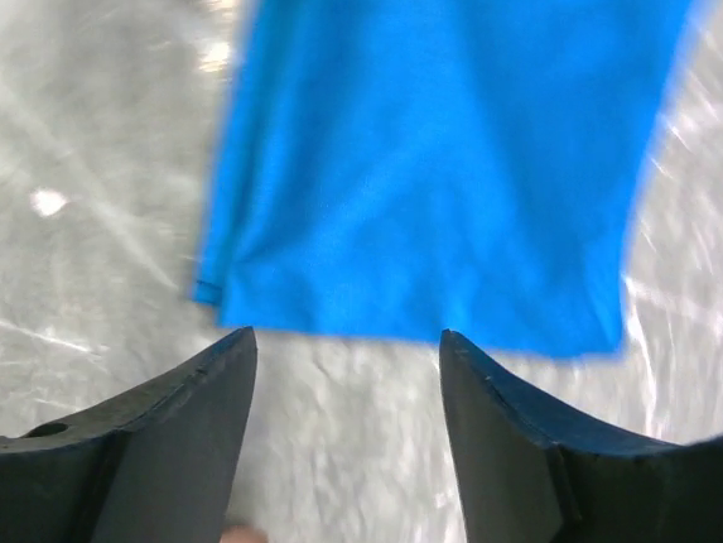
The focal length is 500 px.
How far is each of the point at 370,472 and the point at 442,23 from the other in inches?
9.06

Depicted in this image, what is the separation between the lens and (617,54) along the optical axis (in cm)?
28.0

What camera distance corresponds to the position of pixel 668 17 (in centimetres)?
29.2

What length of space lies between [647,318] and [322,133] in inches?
11.19

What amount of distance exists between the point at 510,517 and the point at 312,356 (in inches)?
6.70

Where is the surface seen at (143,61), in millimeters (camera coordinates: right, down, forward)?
(-79, -76, 179)

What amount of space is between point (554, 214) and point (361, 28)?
0.150 m

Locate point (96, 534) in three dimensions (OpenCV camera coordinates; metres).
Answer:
(-0.034, 0.034, 0.062)

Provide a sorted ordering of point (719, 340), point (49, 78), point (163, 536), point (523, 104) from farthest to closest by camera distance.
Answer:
point (719, 340) → point (523, 104) → point (49, 78) → point (163, 536)

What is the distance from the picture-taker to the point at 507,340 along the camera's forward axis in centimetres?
28.5

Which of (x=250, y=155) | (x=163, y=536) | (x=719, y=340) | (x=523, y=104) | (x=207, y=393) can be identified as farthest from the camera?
(x=719, y=340)

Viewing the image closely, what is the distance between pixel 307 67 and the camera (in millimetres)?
203

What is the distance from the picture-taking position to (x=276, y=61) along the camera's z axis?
198 millimetres

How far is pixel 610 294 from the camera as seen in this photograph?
0.313 meters

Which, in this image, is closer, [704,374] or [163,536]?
[163,536]

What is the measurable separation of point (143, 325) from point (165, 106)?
0.086 m

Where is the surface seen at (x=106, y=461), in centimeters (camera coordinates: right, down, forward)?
(-3.3, 2.5, 6.3)

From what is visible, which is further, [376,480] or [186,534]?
[376,480]

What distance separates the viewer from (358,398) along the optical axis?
256 millimetres

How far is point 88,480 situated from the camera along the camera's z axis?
0.059 metres

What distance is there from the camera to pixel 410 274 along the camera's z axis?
0.247 meters

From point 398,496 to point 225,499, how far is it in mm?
193
